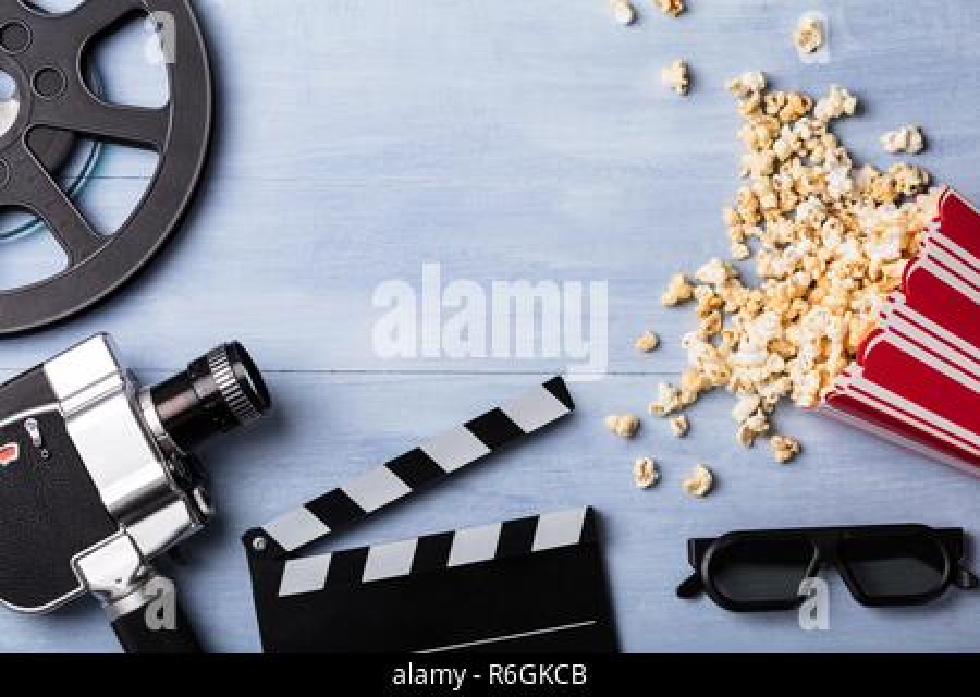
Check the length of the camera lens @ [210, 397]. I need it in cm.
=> 6cm.
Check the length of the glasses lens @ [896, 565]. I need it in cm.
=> 5cm.
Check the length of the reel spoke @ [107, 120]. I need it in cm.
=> 7cm.
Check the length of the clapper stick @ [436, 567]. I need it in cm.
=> 18cm.
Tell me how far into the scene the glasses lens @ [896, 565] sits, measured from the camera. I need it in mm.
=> 1073mm.
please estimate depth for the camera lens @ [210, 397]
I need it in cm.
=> 102cm.
